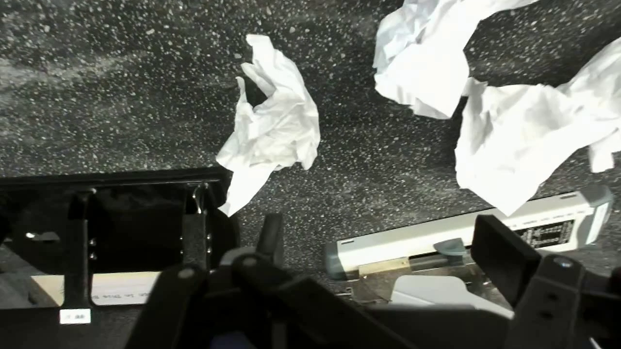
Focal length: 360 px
- Let me know the depth of the stapler located at (412, 240).
1: 41 centimeters 2: 14 centimeters 3: 8 centimeters 4: 24 centimeters
- 1
- Say the depth of the surface at (135, 100).
1: 54 centimeters 2: 16 centimeters 3: 30 centimeters 4: 9 centimeters
- 3
- which is nearer, the surface at (515, 281) or the surface at (464, 203)
1: the surface at (515, 281) 2: the surface at (464, 203)
- 1
- Out of the surface at (36, 298) and the surface at (485, 256), which one is the farther away?
1: the surface at (36, 298) 2: the surface at (485, 256)
- 1
- Estimate how far from the lens the surface at (85, 74) is.
1: 28 centimeters 2: 46 centimeters 3: 74 centimeters 4: 120 centimeters
- 1
- Find the real distance, not the image one, between the surface at (467, 297) and the stapler located at (412, 240).
1: 15 centimeters 2: 2 centimeters 3: 8 centimeters 4: 4 centimeters
- 3
- depth of the surface at (467, 297)
1: 36 centimeters 2: 73 centimeters
- 1
